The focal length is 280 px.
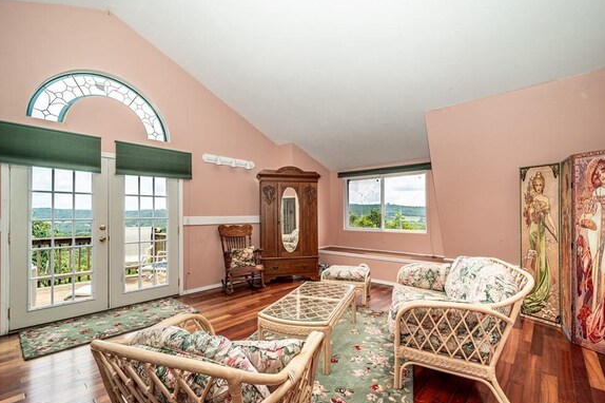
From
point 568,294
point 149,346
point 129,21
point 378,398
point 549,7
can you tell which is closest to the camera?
point 149,346

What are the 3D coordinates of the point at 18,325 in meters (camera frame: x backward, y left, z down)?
(-2.83, 2.81, 1.23)

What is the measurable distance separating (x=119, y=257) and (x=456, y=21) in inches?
173

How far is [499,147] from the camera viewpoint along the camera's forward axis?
3.11 meters

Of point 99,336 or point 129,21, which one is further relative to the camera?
point 129,21

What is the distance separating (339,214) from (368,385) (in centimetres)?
432

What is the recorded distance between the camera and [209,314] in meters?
3.21

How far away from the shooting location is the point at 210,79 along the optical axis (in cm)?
415

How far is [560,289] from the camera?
2679mm

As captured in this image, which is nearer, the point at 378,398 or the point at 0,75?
the point at 378,398

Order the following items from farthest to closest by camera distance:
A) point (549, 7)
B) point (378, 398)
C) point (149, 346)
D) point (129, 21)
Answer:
point (129, 21) > point (549, 7) > point (378, 398) > point (149, 346)

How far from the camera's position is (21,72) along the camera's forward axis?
2892 mm

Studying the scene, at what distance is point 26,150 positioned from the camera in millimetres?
2869

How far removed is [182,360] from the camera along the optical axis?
0.81m

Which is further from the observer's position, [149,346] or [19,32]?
[19,32]

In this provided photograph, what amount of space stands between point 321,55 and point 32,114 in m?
3.10

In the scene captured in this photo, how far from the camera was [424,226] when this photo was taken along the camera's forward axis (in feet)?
15.8

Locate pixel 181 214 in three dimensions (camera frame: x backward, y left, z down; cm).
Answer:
(-404, 173, 19)

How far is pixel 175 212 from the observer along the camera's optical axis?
400 cm

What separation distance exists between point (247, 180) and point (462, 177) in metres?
3.31

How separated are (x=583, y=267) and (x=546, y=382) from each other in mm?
1106

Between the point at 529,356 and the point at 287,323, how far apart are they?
6.57 ft

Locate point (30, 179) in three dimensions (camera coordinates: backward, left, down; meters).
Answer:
(-2.94, 2.79, -0.22)
